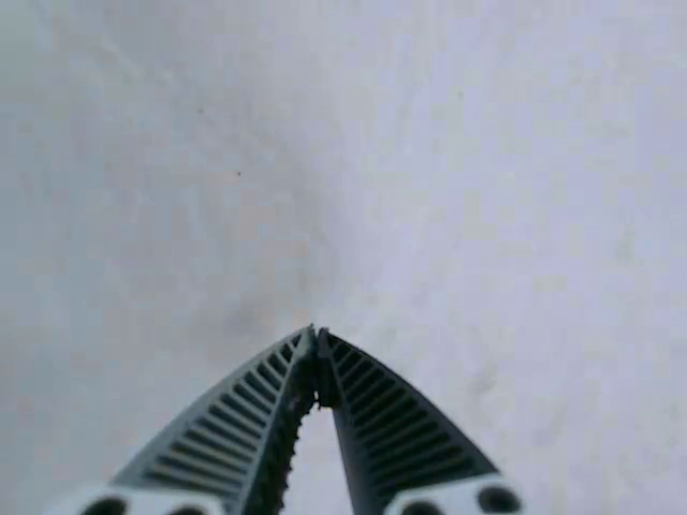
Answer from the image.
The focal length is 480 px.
Find the distance between point (247, 266) and the camera. Answer in a sentence.

As far as I can tell, point (247, 266) is 0.140 m from the camera.

How far from point (666, 276) is point (398, 470)? Tell me briefly.

Point (398, 470) and point (666, 276) sit about 0.113 m from each other.

So how far away from us is point (338, 102) in this picture? Answer in a sentence.

The estimated depth of point (338, 102) from the camera is 0.138 m.

How much distance separates the camera from point (666, 276)? Tell me briefly.

The range from the camera to point (666, 276) is 0.146 m.

Tell me the depth offset from point (184, 438) to point (216, 164). Answer in a sentence.

Along the viewing axis, point (216, 164) lies beyond point (184, 438) by 0.050 m.

